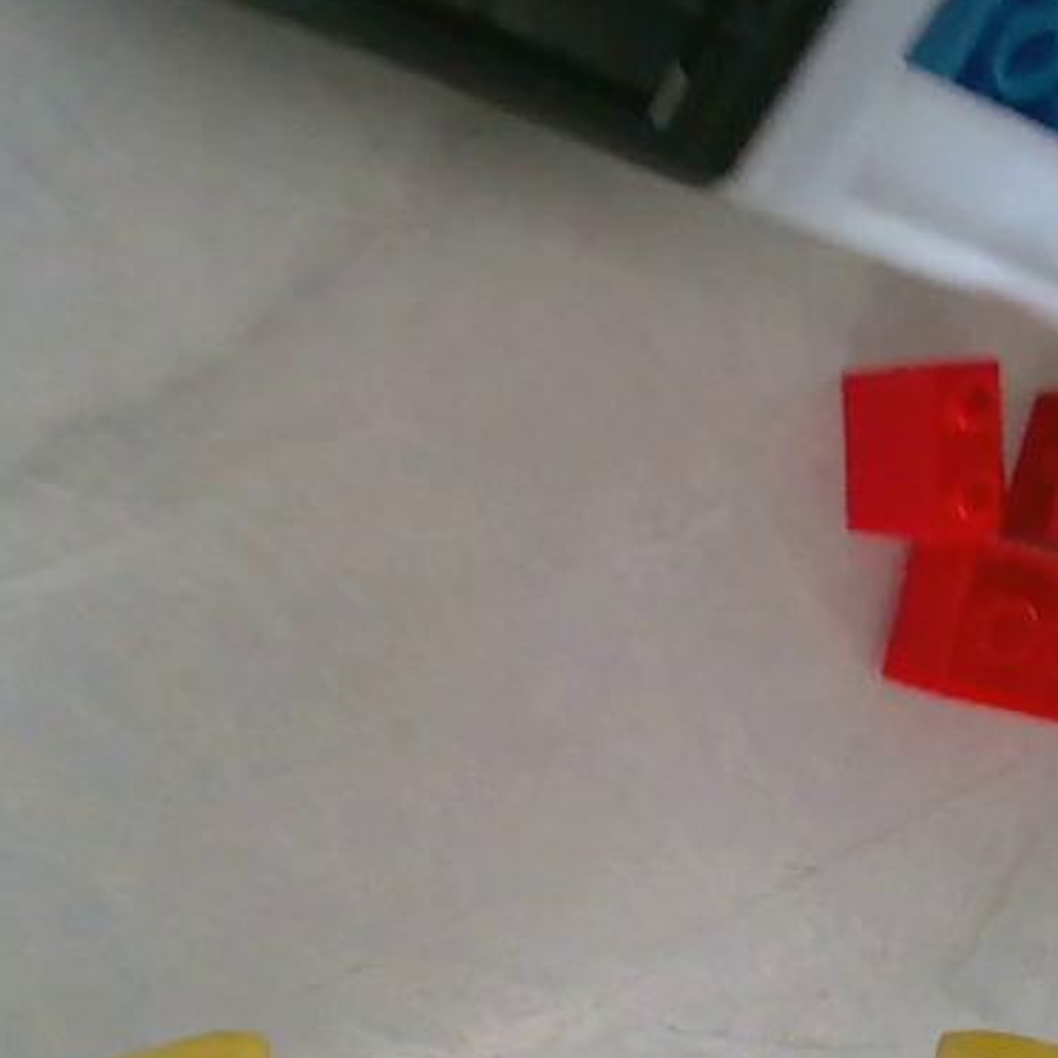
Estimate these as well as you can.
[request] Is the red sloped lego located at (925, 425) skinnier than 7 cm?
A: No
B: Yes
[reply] B: Yes
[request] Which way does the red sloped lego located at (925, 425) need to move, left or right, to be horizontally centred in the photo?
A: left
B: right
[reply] A: left
